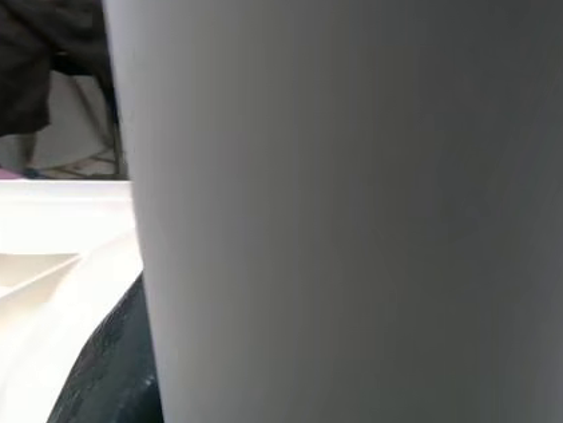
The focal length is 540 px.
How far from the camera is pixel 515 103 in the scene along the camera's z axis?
0.132 ft

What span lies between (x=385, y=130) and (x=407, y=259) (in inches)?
0.44

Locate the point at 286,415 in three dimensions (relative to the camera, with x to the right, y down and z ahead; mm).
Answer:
(1, 20, 54)

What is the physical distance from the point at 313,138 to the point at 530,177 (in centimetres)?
1.7

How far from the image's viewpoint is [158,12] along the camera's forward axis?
44 mm

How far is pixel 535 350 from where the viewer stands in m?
0.050

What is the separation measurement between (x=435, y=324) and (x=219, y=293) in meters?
0.019

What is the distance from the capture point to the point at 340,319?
0.048 meters

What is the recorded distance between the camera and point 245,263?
4.8cm

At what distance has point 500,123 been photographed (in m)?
0.041

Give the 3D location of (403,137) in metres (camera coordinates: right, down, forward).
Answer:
(0.009, -0.006, 0.041)

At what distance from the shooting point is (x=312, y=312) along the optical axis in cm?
4.8

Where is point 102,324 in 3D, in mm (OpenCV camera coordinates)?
(-23, 14, 68)

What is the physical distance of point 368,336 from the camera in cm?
4.9

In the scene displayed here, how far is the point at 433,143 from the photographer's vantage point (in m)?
0.041

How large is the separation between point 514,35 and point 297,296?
0.027 metres
